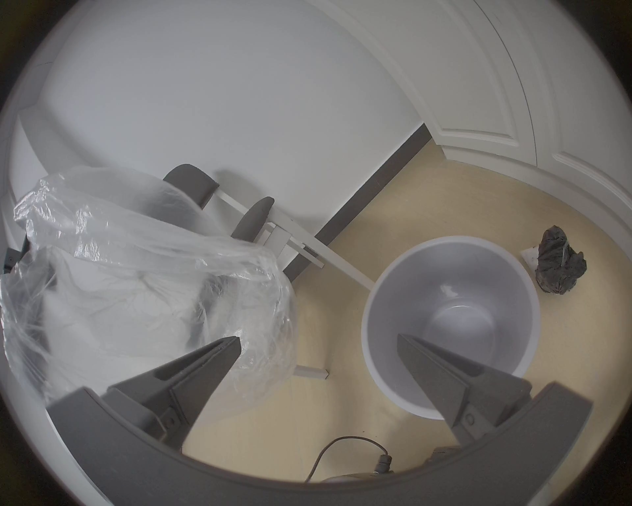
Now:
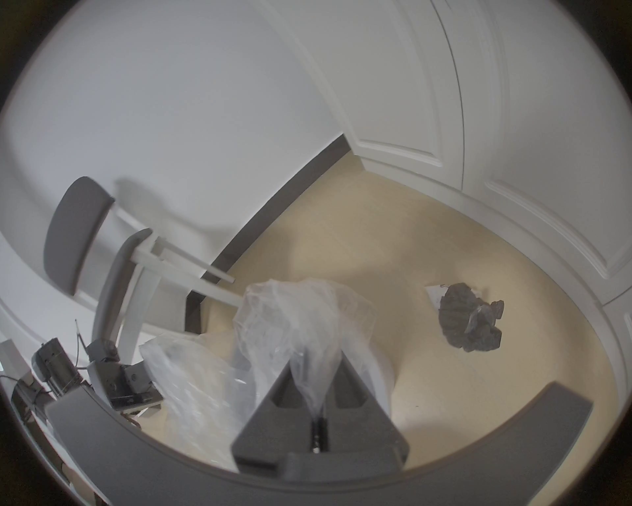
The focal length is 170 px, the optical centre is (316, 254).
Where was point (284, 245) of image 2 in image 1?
[376, 230]
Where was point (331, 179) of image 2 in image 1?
[414, 169]
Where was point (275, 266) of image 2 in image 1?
[369, 249]
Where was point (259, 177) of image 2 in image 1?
[349, 169]
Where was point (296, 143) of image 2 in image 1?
[379, 137]
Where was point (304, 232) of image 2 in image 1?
[396, 216]
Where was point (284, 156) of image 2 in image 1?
[370, 150]
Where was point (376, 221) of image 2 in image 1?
[466, 201]
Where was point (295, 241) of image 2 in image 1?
[387, 225]
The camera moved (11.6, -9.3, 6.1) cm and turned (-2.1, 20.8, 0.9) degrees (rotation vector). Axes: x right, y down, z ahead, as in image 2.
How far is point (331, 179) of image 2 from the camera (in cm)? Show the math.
In image 1: (414, 169)
Lens distortion: too large to triangulate
Depth ~ 71.9 cm
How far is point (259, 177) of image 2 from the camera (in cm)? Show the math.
In image 1: (349, 169)
Lens distortion: too large to triangulate
Depth ~ 65.1 cm
